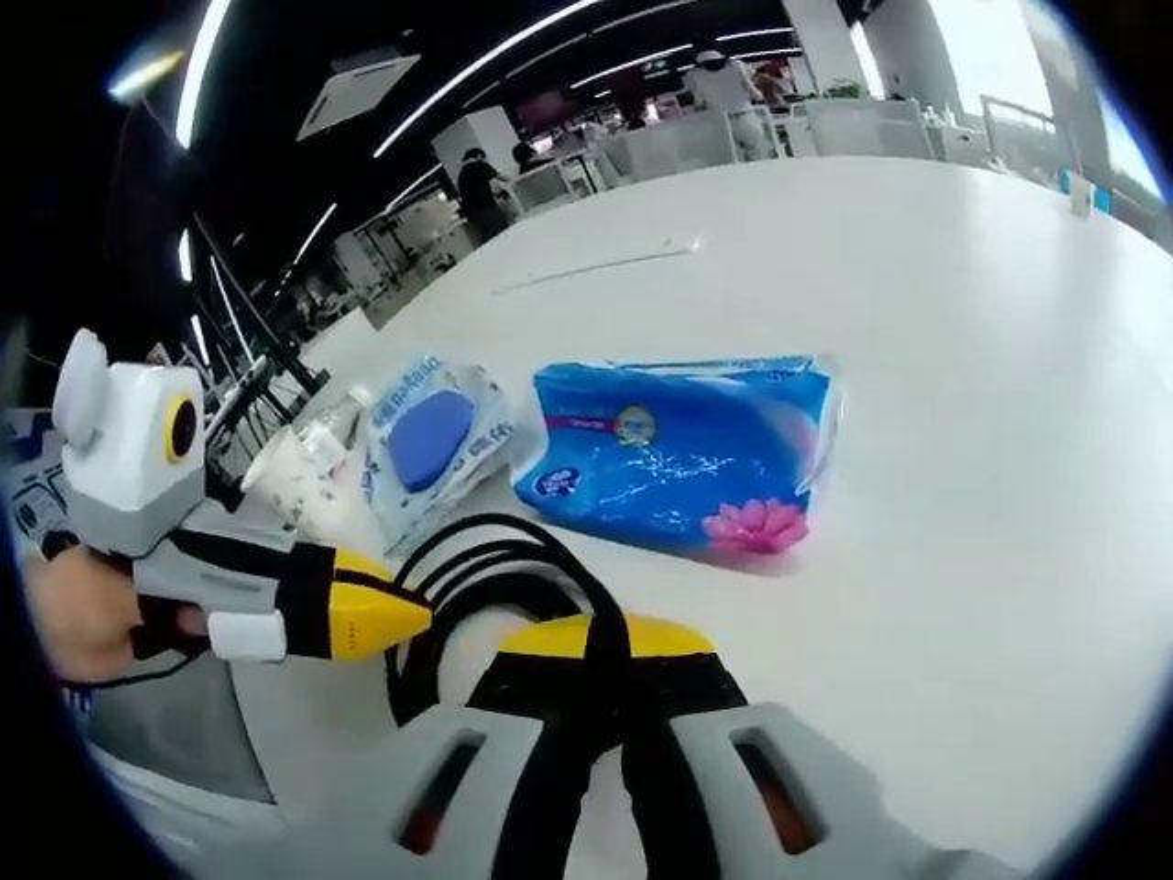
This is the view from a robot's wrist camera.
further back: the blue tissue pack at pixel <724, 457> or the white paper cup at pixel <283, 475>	the white paper cup
